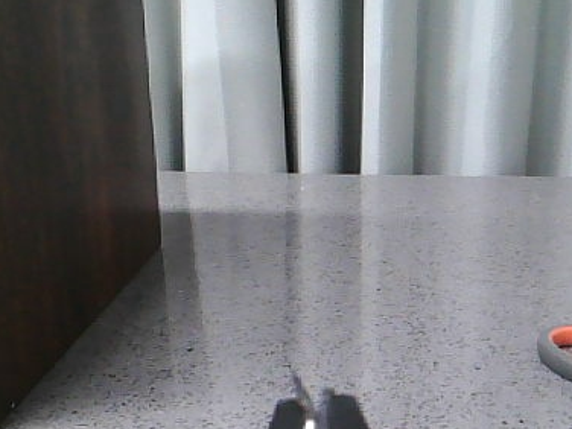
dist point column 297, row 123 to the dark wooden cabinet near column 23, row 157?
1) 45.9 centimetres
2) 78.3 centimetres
1
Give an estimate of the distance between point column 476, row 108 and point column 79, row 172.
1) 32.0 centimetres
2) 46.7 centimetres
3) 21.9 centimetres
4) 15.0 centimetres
2
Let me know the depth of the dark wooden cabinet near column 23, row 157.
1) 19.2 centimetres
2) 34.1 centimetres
2
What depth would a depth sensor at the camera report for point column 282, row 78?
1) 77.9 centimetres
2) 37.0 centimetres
1
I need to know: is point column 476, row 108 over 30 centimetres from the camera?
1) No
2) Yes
2
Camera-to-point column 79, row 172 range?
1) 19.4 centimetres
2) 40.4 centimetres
2
